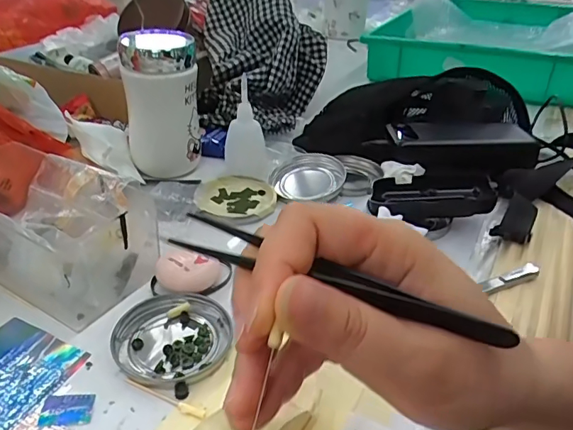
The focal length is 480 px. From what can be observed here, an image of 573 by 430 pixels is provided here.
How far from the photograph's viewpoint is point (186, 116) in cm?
49.6

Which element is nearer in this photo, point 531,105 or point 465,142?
point 465,142

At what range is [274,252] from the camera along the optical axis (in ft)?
0.514

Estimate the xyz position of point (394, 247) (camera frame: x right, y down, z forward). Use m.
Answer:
(0.038, 0.012, 0.171)

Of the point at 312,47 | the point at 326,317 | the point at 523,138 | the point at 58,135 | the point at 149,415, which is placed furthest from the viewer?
the point at 312,47

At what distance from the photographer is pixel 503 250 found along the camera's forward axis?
0.428m

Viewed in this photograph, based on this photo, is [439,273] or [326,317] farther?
[439,273]

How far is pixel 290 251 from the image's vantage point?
0.154 metres

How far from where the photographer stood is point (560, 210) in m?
0.485

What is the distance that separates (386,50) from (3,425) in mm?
729

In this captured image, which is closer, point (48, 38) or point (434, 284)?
point (434, 284)

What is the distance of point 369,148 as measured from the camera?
0.550 meters

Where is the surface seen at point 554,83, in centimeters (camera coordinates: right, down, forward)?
(38.9, -19.2, 71.9)

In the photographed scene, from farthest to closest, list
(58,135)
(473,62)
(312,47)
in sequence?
(473,62)
(312,47)
(58,135)

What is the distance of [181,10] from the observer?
622 mm

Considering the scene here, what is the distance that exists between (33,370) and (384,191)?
34.0 centimetres

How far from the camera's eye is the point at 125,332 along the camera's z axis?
1.087ft

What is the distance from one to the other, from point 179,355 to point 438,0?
1014 millimetres

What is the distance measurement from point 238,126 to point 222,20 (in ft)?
0.843

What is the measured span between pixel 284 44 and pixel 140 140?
0.225 m

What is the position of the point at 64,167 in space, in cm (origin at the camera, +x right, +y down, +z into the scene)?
(-18.5, -3.9, 39.5)

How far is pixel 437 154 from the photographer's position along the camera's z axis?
523 millimetres

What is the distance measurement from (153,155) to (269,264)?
1.307ft
